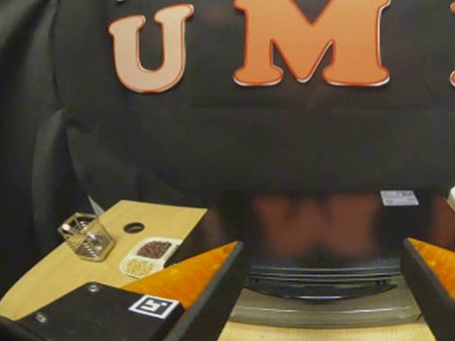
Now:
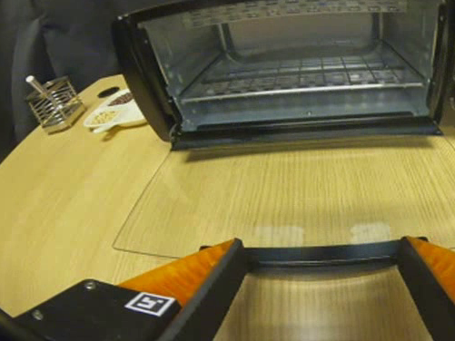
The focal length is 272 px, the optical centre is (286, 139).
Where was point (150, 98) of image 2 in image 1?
hidden
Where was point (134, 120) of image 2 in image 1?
hidden
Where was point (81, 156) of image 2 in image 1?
hidden
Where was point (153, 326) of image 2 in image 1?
on the gripper
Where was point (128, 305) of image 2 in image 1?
on the gripper
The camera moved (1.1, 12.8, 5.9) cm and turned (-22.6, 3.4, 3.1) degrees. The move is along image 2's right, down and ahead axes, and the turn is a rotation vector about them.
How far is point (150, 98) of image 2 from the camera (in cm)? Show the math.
In image 1: hidden, so can't triangulate
Estimated depth ≈ 22.2 cm
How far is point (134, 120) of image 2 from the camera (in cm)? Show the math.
In image 1: hidden, so can't triangulate
Estimated depth ≈ 32.3 cm
